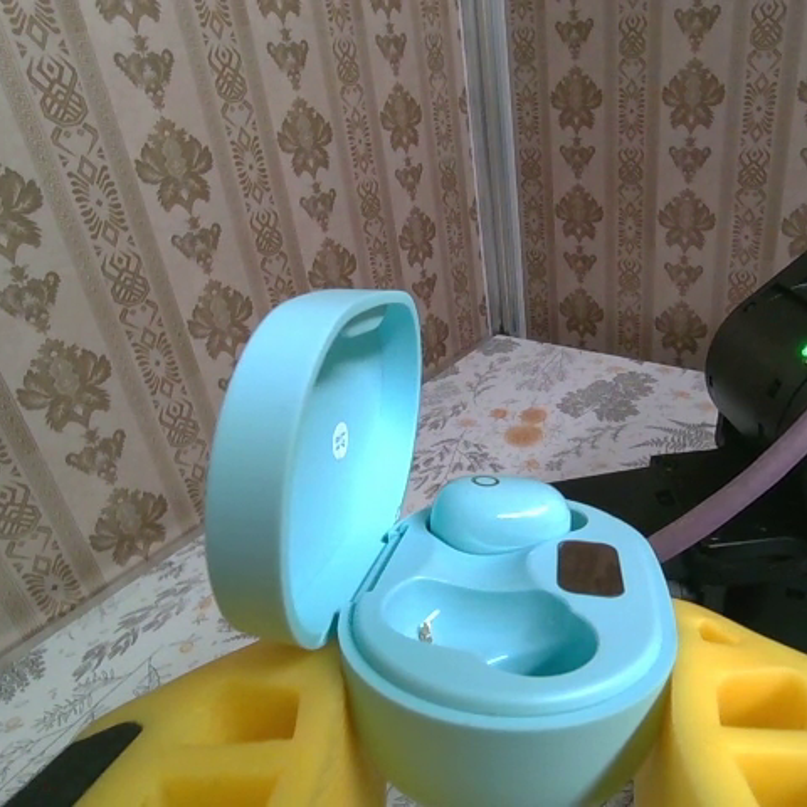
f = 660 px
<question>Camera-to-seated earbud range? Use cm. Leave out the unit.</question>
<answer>9.1</answer>
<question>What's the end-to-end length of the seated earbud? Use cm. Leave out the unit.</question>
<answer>2.1</answer>
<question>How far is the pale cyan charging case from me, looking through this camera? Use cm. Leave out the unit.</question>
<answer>7.7</answer>
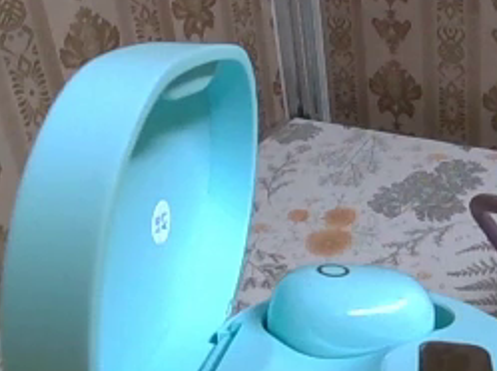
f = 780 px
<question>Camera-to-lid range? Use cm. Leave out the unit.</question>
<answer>9.2</answer>
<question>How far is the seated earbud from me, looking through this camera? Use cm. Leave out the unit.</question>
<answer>9.2</answer>
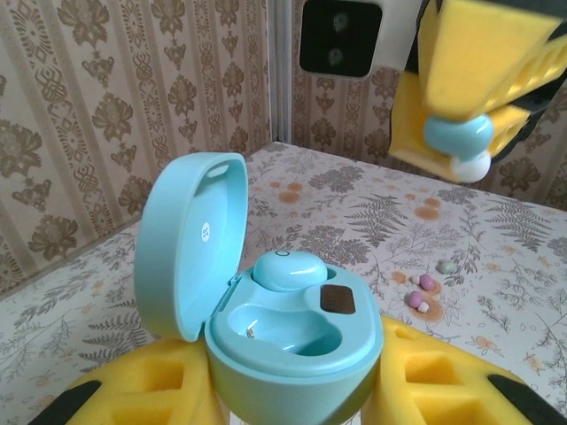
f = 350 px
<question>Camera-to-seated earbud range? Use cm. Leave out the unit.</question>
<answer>9.1</answer>
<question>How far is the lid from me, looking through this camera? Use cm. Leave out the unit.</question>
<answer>5.7</answer>
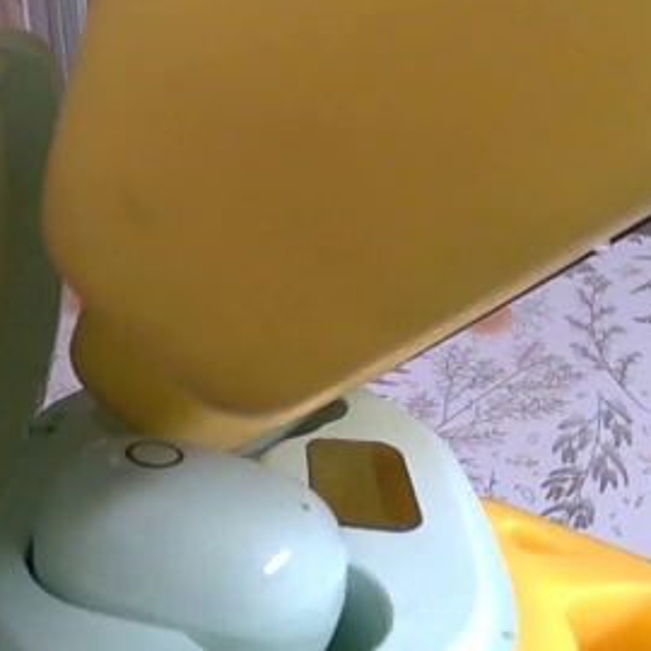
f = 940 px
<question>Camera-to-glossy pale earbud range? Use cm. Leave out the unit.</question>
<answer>5.7</answer>
